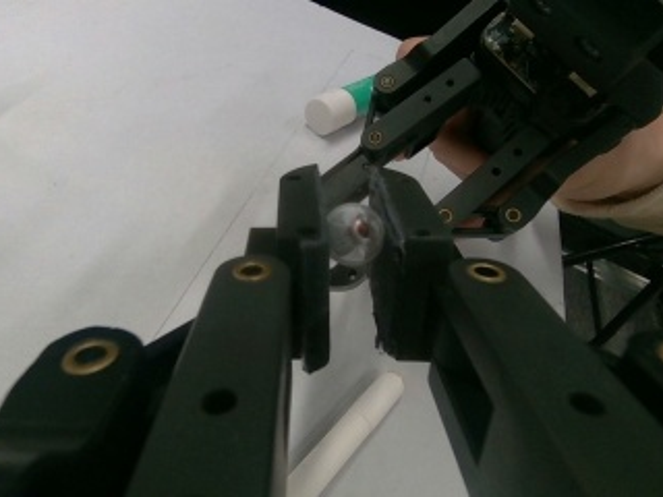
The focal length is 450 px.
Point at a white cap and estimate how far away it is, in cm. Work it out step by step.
Pixel: (330, 112)
Opposite edges: (306, 123), (353, 100)
Size in pixels = √((353 - 306)² + (123 - 100)²) = 52 px
Physical size ≈ 3.5 cm
Depth = focal length × physical size / size in pixels = 450 × 3.5 / 52 = 30.3 cm
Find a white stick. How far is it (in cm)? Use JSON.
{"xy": [313, 473], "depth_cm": 16.7}
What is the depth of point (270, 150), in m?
0.289
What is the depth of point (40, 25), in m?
0.304
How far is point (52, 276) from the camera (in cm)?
19.8
